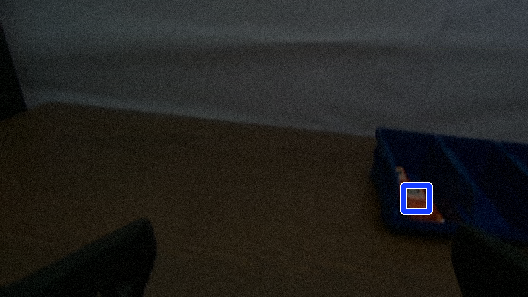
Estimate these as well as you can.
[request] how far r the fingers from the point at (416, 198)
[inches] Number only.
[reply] 14.5
